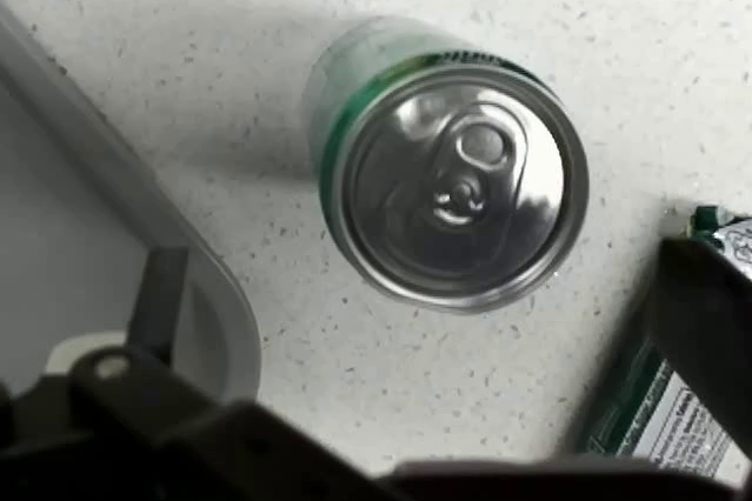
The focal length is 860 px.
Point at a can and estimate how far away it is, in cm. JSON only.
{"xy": [450, 164], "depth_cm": 17.7}
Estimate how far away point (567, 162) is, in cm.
17.8
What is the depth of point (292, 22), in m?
0.27
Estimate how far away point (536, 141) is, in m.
0.18
